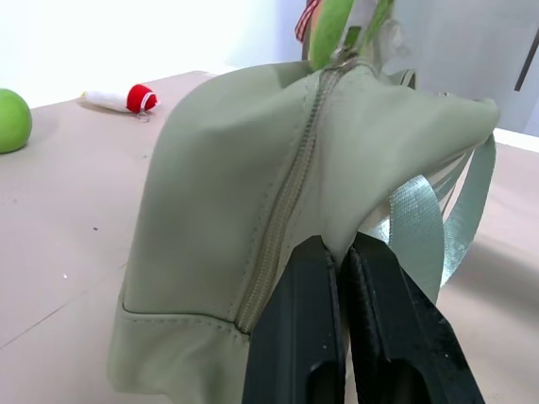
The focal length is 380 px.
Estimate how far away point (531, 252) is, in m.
0.359
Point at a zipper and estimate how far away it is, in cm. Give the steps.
Pixel: (257, 294)
Opposite edges: (239, 328), (344, 60)
Apparent size = √((344 − 239)² + (328 − 60)²) = 288 px
True size ≈ 9.2 cm
Distance = focal length × true size ÷ apparent size = 380 × 9.2 ÷ 288 = 12.1 cm
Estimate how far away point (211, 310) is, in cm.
12.4
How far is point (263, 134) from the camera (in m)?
0.107
